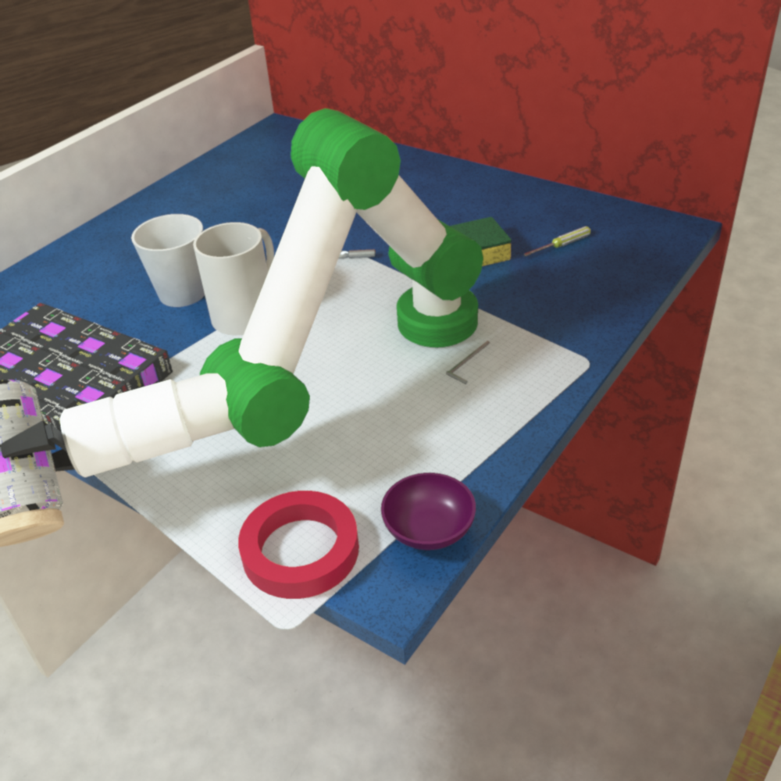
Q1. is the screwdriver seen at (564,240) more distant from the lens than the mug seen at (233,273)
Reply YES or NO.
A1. YES

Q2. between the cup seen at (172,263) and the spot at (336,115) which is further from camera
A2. cup seen at (172,263)

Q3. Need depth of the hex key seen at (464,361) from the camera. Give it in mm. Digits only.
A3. 1051

